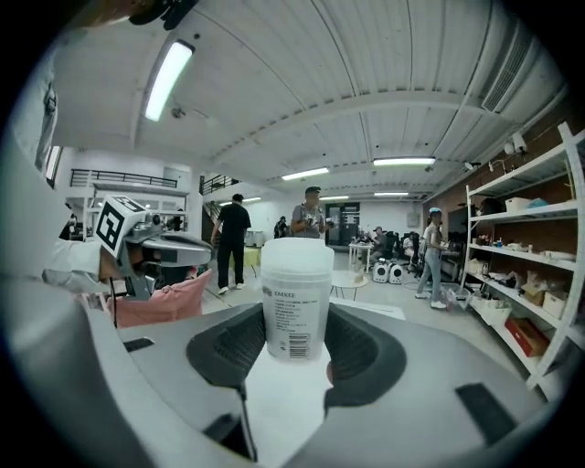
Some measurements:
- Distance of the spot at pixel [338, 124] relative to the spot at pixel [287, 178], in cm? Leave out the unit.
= 188.8
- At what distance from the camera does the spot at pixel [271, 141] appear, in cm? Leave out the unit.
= 257.4
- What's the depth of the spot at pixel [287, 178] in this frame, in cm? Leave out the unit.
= 354.6
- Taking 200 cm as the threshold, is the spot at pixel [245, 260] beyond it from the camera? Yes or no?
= yes
